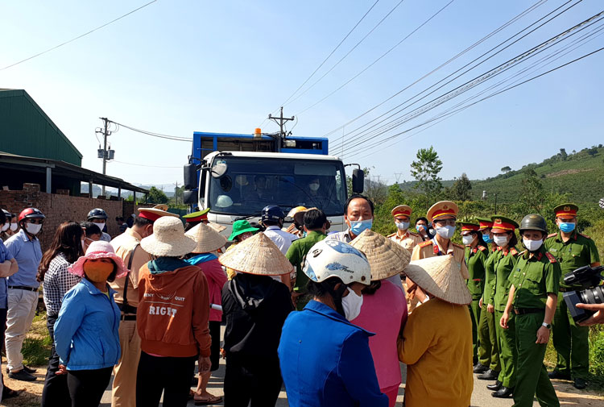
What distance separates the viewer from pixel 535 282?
14.6 ft

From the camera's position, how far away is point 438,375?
2662 millimetres

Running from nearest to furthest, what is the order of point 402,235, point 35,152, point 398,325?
1. point 398,325
2. point 402,235
3. point 35,152

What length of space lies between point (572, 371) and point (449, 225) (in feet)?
7.81

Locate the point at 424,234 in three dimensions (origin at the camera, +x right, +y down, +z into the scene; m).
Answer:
(2.35, 0.59, 8.57)

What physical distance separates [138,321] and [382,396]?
223 centimetres

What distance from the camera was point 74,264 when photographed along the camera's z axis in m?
3.48

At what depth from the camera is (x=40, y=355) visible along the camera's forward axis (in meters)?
5.95

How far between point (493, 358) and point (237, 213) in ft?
15.2

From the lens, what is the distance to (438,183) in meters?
38.4

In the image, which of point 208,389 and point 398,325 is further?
point 208,389

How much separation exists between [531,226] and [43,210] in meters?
13.2

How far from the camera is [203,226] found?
4.95 metres

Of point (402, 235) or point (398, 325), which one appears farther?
point (402, 235)

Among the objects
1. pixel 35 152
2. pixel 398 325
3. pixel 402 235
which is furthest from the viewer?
pixel 35 152

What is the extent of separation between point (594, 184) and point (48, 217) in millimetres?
82888

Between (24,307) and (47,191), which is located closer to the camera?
(24,307)

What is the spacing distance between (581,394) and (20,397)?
6332 mm

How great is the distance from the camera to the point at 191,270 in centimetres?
347

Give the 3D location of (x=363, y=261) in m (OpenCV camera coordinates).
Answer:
(0.31, 0.29, 2.25)

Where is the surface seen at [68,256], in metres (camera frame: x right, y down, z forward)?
(-2.16, 0.49, 4.11)

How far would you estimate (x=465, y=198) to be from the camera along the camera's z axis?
59.8 meters

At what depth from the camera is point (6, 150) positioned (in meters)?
23.4
